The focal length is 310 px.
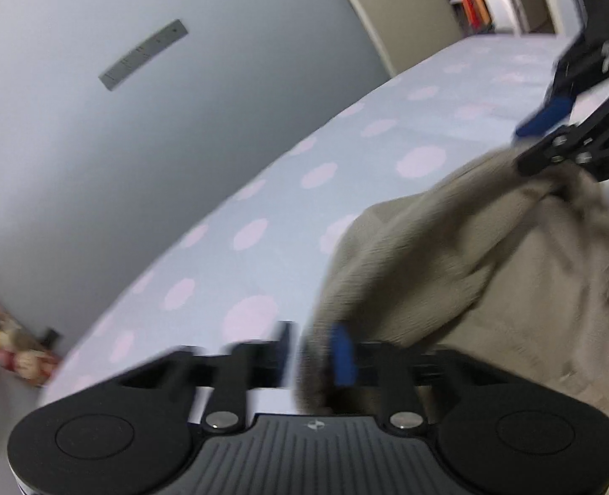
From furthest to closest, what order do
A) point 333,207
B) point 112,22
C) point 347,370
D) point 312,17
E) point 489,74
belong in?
1. point 312,17
2. point 112,22
3. point 489,74
4. point 333,207
5. point 347,370

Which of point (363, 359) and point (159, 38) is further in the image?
point (159, 38)

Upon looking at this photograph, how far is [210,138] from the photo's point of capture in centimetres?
122.2

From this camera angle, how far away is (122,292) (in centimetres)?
123.8

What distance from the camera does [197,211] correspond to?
1291 mm

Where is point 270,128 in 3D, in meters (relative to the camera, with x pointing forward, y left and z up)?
(1.312, 0.153, 0.527)

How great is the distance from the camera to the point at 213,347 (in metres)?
0.313

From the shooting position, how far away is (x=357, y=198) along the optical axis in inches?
15.21

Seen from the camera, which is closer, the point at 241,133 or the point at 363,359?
the point at 363,359

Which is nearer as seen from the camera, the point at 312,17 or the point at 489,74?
the point at 489,74

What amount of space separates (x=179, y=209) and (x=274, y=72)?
72.7cm

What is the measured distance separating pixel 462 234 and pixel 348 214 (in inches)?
8.42

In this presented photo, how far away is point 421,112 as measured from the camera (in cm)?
50.0

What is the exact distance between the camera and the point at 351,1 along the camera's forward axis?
1186 millimetres

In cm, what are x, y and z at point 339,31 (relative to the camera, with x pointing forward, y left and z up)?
(125.3, -15.8, 104.6)

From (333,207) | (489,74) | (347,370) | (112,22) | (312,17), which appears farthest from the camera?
(312,17)

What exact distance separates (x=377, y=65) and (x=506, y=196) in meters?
1.543

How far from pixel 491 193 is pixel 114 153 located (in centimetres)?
131.3

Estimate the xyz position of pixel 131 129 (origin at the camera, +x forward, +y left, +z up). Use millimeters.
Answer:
(1068, 703, 478)

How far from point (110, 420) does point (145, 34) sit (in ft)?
4.681

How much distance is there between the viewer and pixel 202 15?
39.96 inches

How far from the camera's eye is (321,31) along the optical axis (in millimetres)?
1228

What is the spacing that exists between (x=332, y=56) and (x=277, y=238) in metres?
1.274
